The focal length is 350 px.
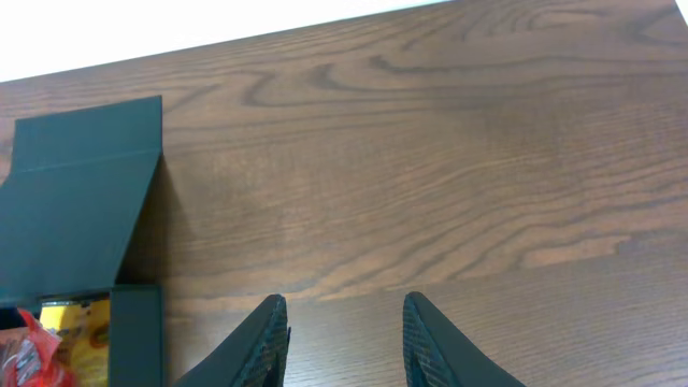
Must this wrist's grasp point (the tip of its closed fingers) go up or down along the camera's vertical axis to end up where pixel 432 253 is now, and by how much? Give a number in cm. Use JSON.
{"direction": "down", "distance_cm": 3.3}

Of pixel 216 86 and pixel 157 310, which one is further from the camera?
pixel 216 86

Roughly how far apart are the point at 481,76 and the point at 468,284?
25.2 centimetres

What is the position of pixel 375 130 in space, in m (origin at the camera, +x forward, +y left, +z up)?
(0.424, -0.042, 0.074)

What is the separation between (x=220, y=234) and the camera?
407 millimetres

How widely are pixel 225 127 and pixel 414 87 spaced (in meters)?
0.24

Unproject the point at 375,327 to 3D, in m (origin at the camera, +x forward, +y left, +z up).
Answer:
(0.370, -0.037, -0.144)

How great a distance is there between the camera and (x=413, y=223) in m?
0.39

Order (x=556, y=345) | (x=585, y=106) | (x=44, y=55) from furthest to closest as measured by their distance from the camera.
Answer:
(x=44, y=55)
(x=585, y=106)
(x=556, y=345)

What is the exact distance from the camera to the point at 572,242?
377 millimetres

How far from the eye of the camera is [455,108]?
0.42m

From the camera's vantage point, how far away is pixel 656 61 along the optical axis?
0.42m

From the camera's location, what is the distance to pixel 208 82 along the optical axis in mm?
458

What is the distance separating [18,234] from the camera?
0.37m

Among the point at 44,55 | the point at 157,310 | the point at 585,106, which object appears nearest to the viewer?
the point at 157,310

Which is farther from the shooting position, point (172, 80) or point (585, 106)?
point (172, 80)

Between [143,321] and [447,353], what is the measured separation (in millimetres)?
384

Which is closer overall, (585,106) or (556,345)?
(556,345)

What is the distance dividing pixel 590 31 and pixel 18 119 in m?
0.76

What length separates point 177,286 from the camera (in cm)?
39.6

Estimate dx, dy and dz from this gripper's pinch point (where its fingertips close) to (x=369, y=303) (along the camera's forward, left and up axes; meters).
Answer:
(0.282, -0.031, -0.086)

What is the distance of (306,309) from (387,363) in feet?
0.33

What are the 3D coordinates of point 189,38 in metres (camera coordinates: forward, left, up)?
(0.465, 0.203, 0.206)

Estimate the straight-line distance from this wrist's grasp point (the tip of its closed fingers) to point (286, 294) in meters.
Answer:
0.31

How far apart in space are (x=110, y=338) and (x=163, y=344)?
2.97 inches

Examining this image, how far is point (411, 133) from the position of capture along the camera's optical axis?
42.0 centimetres

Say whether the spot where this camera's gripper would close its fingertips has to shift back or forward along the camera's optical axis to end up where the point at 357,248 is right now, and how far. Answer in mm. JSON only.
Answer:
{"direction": "forward", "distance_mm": 297}
